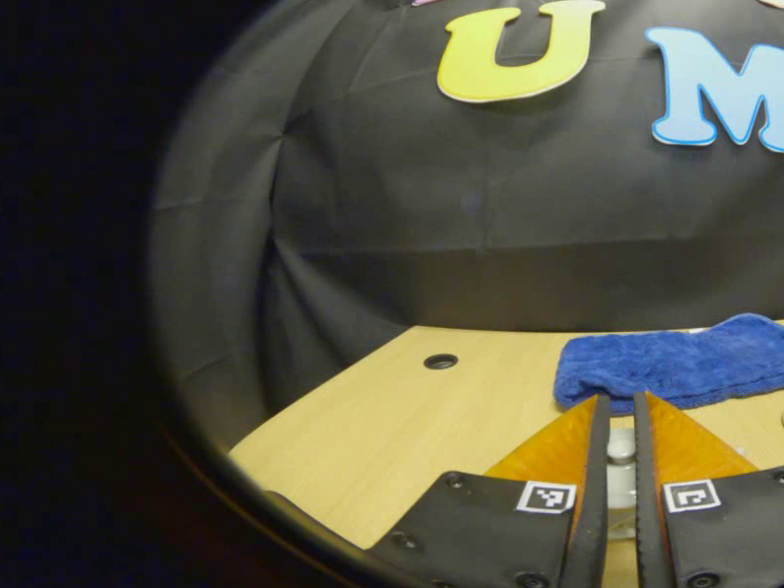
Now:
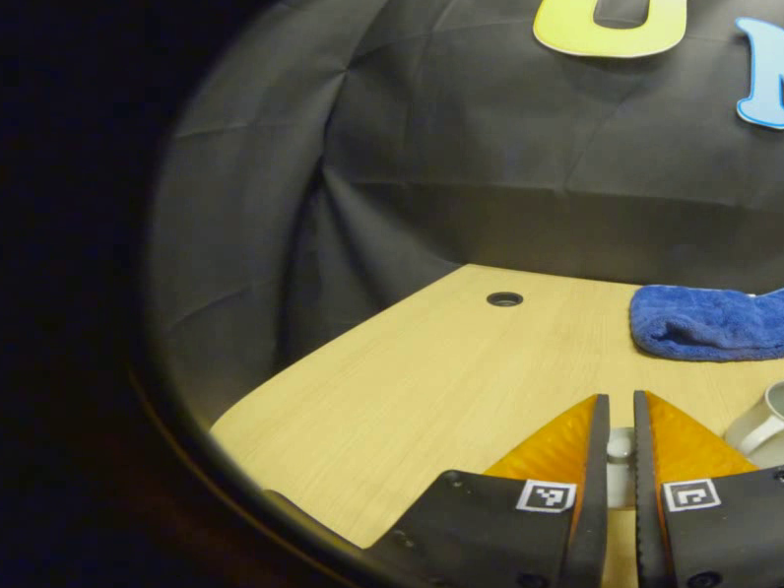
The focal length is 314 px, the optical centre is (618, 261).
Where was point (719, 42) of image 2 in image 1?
[630, 61]
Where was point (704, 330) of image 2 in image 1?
[622, 385]
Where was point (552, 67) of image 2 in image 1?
[458, 119]
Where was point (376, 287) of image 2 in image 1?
[338, 350]
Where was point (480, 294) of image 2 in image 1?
[419, 357]
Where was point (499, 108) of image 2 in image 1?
[414, 170]
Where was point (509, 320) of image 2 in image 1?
[443, 382]
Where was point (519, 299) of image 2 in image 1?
[454, 361]
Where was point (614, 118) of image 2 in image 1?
[523, 164]
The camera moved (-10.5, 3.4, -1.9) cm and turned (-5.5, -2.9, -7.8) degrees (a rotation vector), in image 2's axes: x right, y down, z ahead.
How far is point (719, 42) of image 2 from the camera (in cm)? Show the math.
In image 1: (630, 61)
Lens distortion: too large to triangulate
Depth ≈ 47.9 cm
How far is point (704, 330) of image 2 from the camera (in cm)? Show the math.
In image 1: (622, 385)
Lens distortion: too large to triangulate
Depth ≈ 37.8 cm
